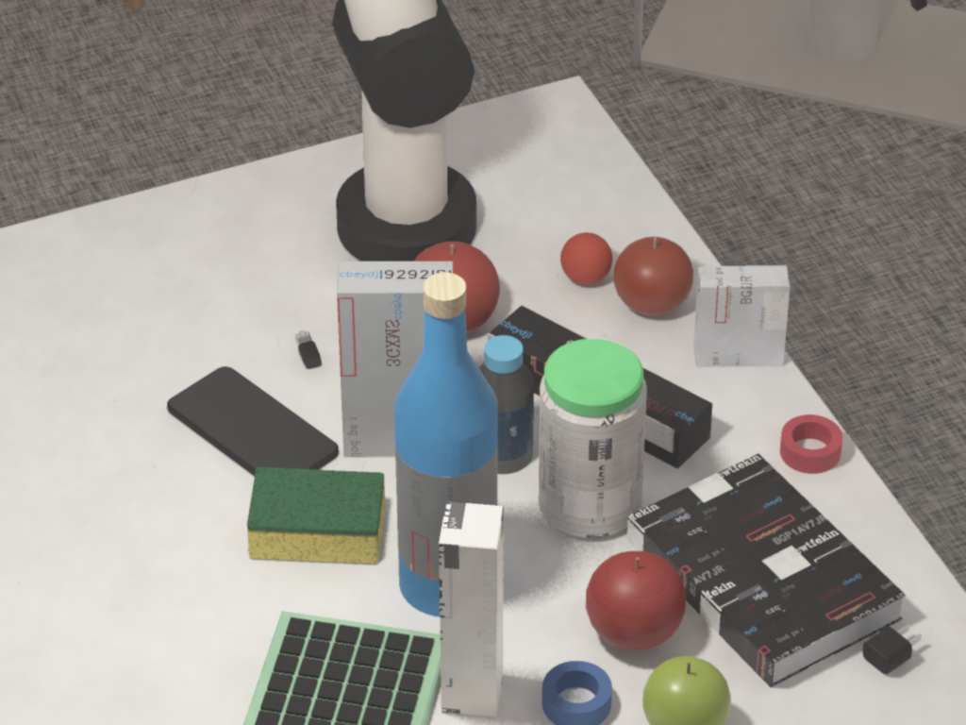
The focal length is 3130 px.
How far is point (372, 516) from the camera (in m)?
2.415
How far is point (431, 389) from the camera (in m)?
2.252
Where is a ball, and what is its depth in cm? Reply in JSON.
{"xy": [586, 258], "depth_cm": 264.3}
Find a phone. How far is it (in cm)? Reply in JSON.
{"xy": [250, 424], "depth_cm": 253.4}
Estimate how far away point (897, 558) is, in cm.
243.4
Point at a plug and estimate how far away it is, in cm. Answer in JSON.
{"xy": [308, 350], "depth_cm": 259.4}
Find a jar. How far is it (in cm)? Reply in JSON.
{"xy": [591, 437], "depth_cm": 237.0}
